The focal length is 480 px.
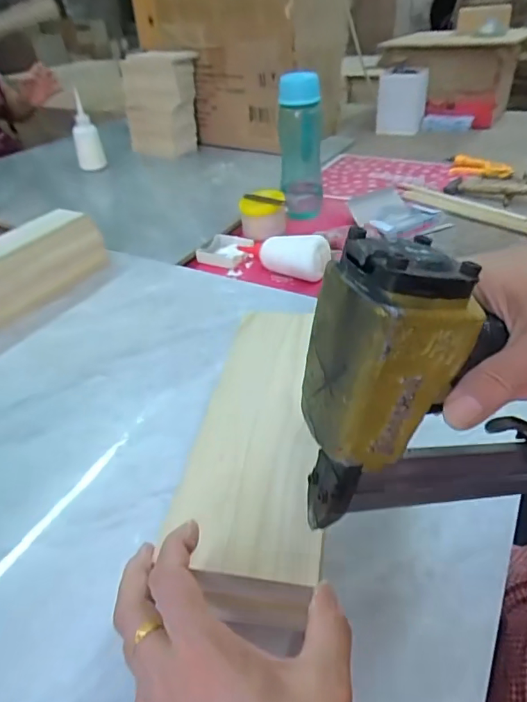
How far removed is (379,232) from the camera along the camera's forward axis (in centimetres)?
79.9

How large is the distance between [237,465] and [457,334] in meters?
0.209

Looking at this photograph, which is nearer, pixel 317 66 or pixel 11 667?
pixel 11 667

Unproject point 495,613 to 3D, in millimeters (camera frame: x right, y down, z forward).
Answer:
(151, 171, 312)

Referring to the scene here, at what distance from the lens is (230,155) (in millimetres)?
1201

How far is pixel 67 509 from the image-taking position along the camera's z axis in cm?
39.3

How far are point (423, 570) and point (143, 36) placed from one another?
1.829m

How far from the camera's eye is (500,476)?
30.3cm

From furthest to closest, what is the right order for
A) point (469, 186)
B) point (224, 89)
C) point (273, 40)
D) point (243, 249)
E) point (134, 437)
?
point (224, 89), point (273, 40), point (469, 186), point (243, 249), point (134, 437)

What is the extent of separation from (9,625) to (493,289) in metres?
0.366

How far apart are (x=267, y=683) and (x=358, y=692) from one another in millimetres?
108

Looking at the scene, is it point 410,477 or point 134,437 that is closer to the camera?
point 410,477

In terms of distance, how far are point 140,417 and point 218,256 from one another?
374 millimetres

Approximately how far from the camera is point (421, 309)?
0.195 metres

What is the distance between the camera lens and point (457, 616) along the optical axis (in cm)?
31.2

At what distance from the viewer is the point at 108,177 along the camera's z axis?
1.097 meters

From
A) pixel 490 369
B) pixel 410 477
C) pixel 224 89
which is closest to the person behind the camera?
pixel 490 369

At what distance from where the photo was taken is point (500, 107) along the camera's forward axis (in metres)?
1.276

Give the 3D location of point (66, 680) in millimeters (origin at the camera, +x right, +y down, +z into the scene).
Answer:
(-122, 204, 297)

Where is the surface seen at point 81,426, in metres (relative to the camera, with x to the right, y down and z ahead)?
(-0.178, 0.074, 0.468)

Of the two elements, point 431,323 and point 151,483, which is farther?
point 151,483

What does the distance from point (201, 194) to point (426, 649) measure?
88.6cm

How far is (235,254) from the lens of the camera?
77.3cm
